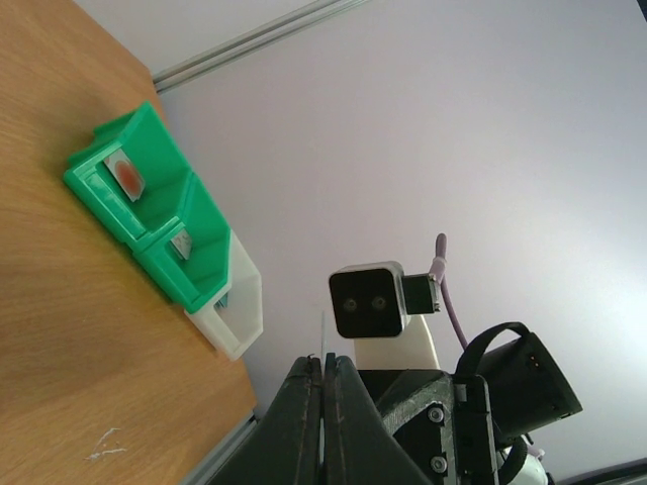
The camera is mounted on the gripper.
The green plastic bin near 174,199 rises 8 centimetres from the table.
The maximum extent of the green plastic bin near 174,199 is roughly 27 centimetres.
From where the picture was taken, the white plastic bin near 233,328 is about 65 centimetres away.
